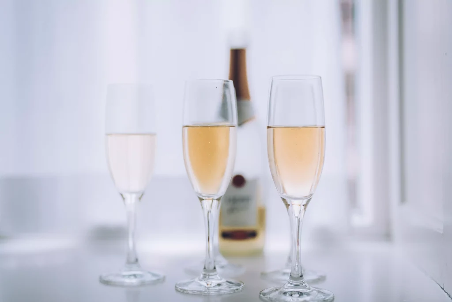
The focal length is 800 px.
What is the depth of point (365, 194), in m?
1.24
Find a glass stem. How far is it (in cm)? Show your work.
Pixel: (296, 240)
Opposite edges: (295, 285), (297, 203)
Size in the image = √((297 − 295)² + (285 − 203)²) = 82 px
True size ≈ 8.3 cm
Distance = focal length × true size ÷ size in the image = 800 × 8.3 ÷ 82 = 81.0 cm
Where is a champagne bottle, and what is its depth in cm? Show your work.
Pixel: (245, 175)
Opposite edges: (243, 47), (243, 255)
Size in the image = 255 − 47 = 208 px
True size ≈ 28.0 cm
Distance = focal length × true size ÷ size in the image = 800 × 28.0 ÷ 208 = 107.7 cm
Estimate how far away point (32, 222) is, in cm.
123.0
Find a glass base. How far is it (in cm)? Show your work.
Pixel: (209, 286)
Opposite edges: (175, 286), (242, 285)
Size in the image = √((242 − 175)² + (286 − 285)²) = 67 px
True size ≈ 7.0 cm
Distance = focal length × true size ÷ size in the image = 800 × 7.0 ÷ 67 = 83.6 cm
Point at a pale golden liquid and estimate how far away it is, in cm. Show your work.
Pixel: (295, 158)
Opposite edges: (295, 127), (296, 197)
Size in the image = √((296 − 295)² + (197 − 127)²) = 70 px
True size ≈ 7.0 cm
Distance = focal length × true size ÷ size in the image = 800 × 7.0 ÷ 70 = 80.0 cm
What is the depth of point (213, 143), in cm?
83.3
